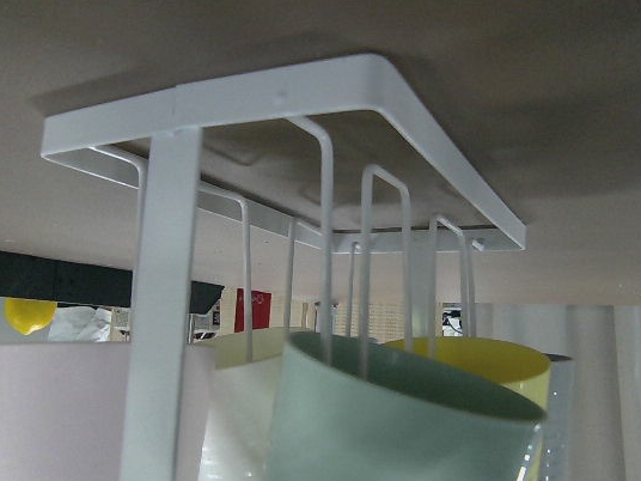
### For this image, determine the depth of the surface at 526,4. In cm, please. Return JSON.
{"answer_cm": 11.8}

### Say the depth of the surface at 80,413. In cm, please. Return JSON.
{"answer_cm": 16.7}

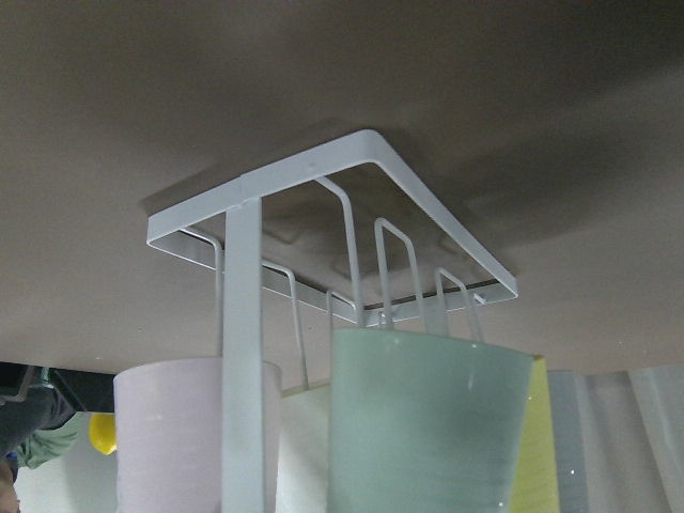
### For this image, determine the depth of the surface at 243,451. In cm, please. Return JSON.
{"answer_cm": 17.8}

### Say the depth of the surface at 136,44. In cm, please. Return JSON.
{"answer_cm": 15.1}

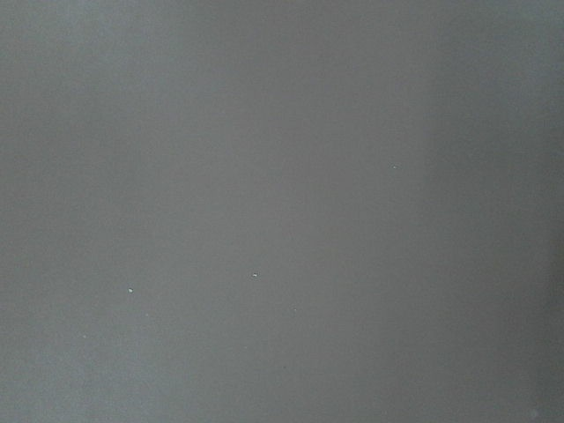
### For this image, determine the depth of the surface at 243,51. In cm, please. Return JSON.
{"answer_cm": 35.2}

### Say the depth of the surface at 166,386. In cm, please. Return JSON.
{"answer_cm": 35.5}

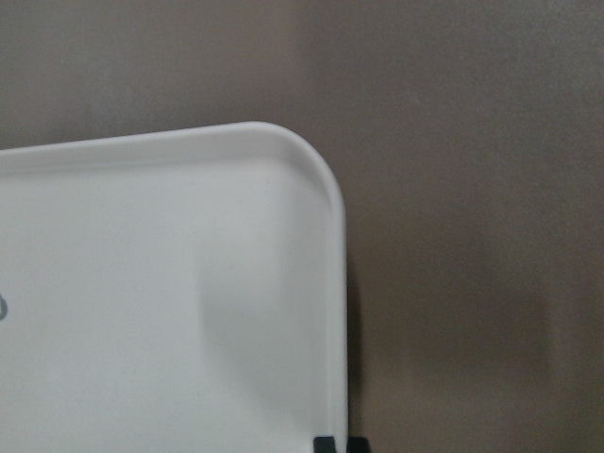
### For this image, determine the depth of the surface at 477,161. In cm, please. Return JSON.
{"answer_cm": 17.9}

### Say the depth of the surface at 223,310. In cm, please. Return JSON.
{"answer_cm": 20.7}

